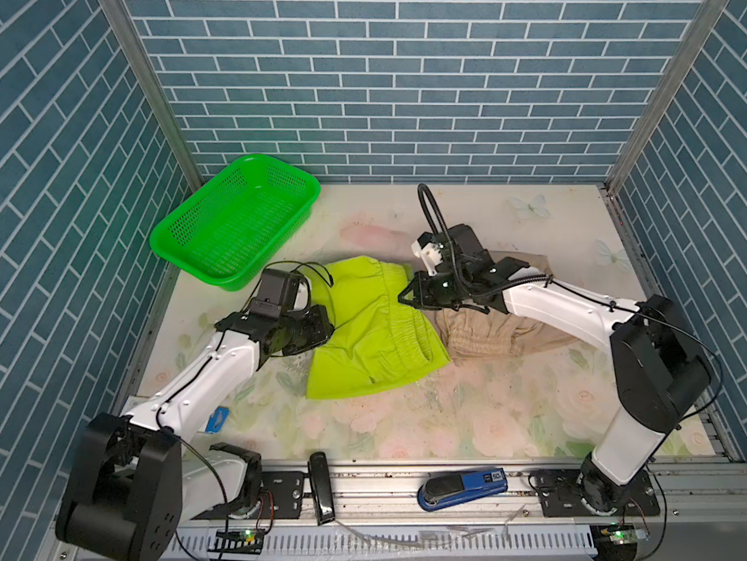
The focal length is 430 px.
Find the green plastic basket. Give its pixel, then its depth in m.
(231, 223), 1.158 m
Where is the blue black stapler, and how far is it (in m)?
(444, 489), 0.712 m
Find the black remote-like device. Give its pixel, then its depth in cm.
(319, 474), 75.0 cm
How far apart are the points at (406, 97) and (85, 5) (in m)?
0.670
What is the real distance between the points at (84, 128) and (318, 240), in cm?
54.3
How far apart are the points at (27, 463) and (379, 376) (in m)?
0.570
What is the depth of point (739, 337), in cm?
82.5
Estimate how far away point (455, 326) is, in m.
0.911
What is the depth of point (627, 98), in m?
1.078
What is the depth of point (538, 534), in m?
0.721
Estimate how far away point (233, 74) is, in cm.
102.4
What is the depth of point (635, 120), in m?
1.127
